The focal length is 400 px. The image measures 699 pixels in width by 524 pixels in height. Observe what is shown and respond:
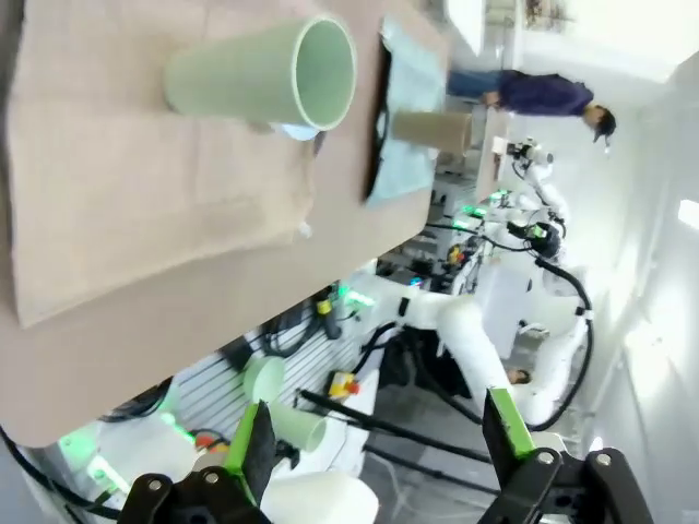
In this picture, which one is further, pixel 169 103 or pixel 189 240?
pixel 189 240

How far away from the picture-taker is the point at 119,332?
1.124ft

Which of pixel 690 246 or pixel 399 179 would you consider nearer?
pixel 399 179

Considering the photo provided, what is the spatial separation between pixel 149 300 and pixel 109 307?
4.9 centimetres

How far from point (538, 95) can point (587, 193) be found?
2499 millimetres

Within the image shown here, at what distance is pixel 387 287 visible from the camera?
1.154 m

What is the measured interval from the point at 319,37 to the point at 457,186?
2353 mm

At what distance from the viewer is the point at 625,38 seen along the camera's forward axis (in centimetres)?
313.2

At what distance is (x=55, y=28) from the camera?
196 mm

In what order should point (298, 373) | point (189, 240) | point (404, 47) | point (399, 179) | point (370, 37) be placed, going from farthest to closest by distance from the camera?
1. point (298, 373)
2. point (399, 179)
3. point (404, 47)
4. point (370, 37)
5. point (189, 240)

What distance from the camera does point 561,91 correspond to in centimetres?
228.9

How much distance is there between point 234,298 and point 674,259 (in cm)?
367.1

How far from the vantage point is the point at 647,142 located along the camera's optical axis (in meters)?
3.479

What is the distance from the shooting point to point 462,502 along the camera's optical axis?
262.3 centimetres

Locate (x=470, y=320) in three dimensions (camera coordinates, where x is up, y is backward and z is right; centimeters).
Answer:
(-14.1, -103.7, 32.9)

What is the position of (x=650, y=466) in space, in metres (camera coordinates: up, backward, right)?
(-1.511, -2.115, 2.298)

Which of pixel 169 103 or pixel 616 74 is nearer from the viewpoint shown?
pixel 169 103

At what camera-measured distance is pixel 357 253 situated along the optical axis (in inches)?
32.24

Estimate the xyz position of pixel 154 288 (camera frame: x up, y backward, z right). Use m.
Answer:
(-0.021, -0.374, -0.198)

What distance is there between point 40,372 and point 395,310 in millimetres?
957

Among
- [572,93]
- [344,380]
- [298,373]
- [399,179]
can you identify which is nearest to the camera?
[399,179]

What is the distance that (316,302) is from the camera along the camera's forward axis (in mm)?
1024

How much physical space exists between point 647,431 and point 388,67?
3348 millimetres
